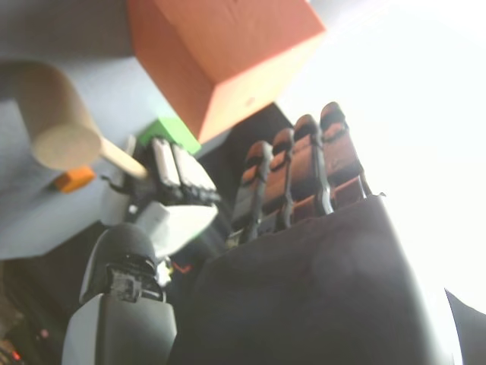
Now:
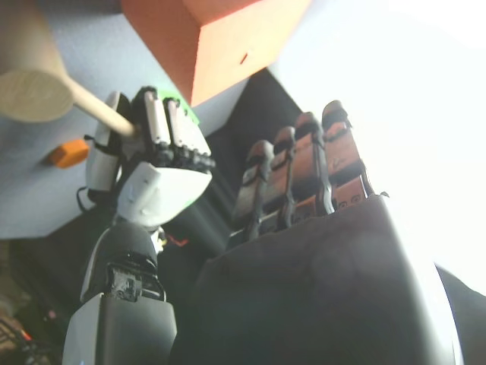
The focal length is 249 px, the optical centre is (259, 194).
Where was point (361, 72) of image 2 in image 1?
[357, 99]
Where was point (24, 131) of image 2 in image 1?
[33, 161]
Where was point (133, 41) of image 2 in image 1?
[142, 78]
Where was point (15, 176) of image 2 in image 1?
[20, 202]
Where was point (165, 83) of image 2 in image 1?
[169, 112]
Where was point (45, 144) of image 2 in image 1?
[51, 172]
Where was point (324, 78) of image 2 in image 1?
[321, 104]
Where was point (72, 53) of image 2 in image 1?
[85, 92]
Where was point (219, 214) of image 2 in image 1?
[217, 232]
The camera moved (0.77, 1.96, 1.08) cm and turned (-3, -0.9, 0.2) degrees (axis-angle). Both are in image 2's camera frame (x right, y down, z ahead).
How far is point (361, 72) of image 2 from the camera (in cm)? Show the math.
In image 1: (357, 99)
Lens distortion: small
With the camera's turn undone = (357, 99) rotated by (3, 0.9, -0.2) degrees = (363, 83)
Disparity in y = 83 - 72 = 11 px
Pixels from centre = 83 - 194 = -111 px
Depth = (focal length · move down - pixels from centre · move ahead) / disparity = (249 · 1.96 - (-111) · 1.08) / 11 = (488.04 - (-119.88)) / 11 = 607.92 / 11 = 55.3 cm
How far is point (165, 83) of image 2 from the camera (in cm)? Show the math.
In image 1: (169, 112)
Lens distortion: small
With the camera's turn undone = (169, 112) rotated by (3, 0.9, -0.2) degrees = (171, 98)
Disparity in y = 98 - 83 = 15 px
Pixels from centre = 98 - 194 = -96 px
Depth = (focal length · move down - pixels from centre · move ahead) / disparity = (249 · 1.96 - (-96) · 1.08) / 15 = (488.04 - (-103.68)) / 15 = 591.72 / 15 = 39.4 cm
